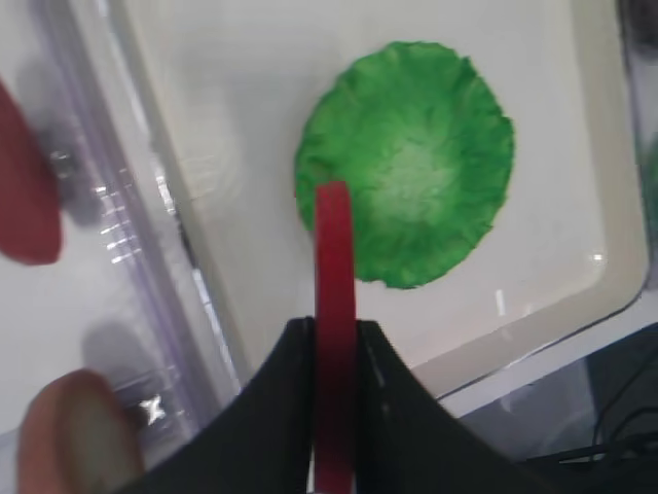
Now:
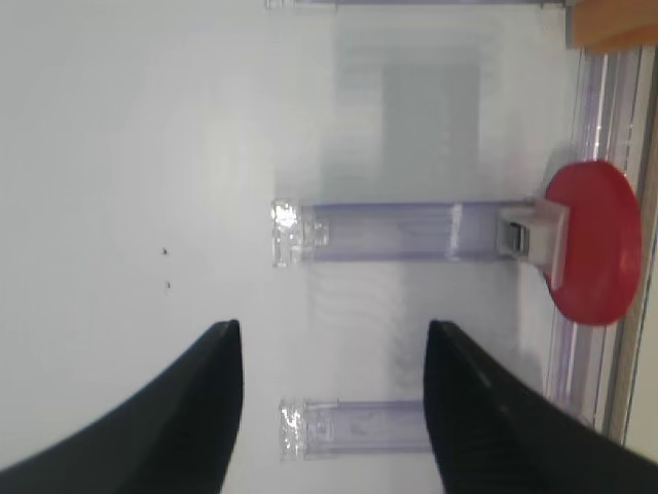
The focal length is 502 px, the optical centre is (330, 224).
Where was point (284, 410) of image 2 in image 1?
out of view
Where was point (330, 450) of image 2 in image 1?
out of view
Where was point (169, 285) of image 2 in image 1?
out of view
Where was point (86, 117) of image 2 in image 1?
out of view
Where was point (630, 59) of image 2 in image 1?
out of view
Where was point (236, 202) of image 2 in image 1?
out of view
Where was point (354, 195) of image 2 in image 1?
out of view
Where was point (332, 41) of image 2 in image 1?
out of view
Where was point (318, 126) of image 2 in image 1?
out of view
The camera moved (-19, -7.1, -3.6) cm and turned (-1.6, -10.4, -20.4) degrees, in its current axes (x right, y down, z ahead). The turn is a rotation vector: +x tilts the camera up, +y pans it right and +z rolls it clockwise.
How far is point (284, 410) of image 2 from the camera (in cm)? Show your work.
Same point in image 1: out of view, so can't triangulate
Depth by eye ~ 30.9 cm
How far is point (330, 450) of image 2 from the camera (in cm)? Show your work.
Same point in image 1: out of view, so can't triangulate
Depth by eye ~ 31.5 cm
